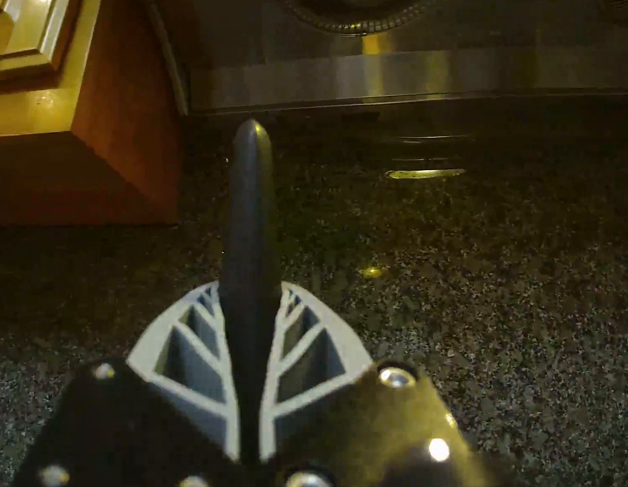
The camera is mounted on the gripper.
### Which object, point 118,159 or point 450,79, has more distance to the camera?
point 450,79

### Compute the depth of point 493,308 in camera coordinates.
roughly 52.7cm

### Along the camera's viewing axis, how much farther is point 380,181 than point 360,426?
roughly 49.8cm

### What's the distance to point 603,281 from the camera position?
roughly 52.8cm

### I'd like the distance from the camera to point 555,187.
roughly 55.7cm

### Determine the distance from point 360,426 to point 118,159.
roughly 39.0cm

